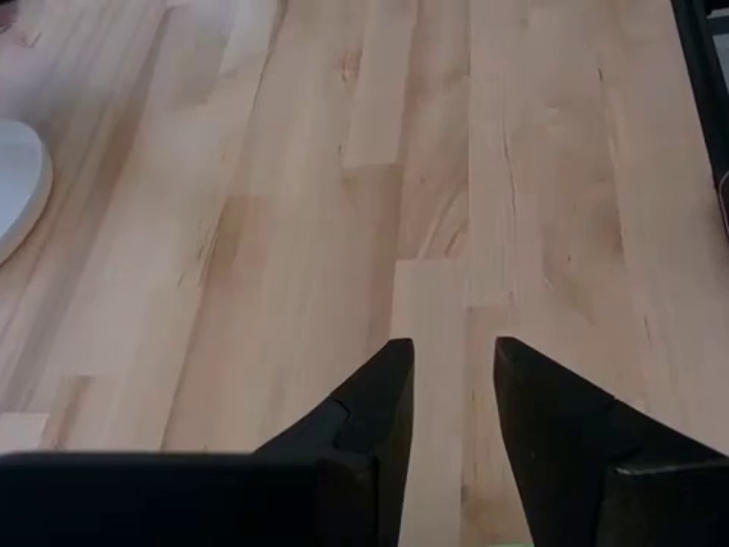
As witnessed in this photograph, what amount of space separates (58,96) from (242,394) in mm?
405

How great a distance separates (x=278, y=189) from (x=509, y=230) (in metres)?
0.179

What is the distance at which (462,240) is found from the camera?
31.8cm

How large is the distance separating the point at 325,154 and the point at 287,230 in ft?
0.230

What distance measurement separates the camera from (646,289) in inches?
10.57

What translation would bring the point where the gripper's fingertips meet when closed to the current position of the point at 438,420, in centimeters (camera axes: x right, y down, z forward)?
(2.0, 6.3, 16.8)

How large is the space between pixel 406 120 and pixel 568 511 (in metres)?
0.348

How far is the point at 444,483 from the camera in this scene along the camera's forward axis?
0.260 m

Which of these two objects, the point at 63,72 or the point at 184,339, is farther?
the point at 63,72

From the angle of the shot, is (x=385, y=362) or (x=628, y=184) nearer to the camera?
(x=385, y=362)

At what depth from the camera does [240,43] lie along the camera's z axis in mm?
487

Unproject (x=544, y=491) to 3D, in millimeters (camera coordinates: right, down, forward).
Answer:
(29, 36, 77)

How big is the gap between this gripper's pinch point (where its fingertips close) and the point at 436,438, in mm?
180

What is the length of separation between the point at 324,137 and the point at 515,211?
0.550 feet

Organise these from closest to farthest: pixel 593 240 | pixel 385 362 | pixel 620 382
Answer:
pixel 385 362 < pixel 620 382 < pixel 593 240

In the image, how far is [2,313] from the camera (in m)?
0.410

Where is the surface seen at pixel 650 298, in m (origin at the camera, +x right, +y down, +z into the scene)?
(0.164, 0.014, 0.266)

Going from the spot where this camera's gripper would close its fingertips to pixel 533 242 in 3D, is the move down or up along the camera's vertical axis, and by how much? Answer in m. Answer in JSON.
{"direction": "up", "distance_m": 0.040}

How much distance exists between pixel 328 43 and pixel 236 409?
0.326m

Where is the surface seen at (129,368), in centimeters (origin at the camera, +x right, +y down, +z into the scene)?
(-15.8, 6.5, 35.1)

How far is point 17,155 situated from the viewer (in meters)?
0.498

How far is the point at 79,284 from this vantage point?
1.312 ft

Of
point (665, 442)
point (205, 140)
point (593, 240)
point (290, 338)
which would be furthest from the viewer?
point (205, 140)

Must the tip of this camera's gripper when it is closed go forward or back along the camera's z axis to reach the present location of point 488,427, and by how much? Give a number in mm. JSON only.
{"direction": "forward", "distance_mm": 158}

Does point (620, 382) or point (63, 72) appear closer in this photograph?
point (620, 382)

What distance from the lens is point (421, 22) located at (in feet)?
1.408

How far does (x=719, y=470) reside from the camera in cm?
3.8
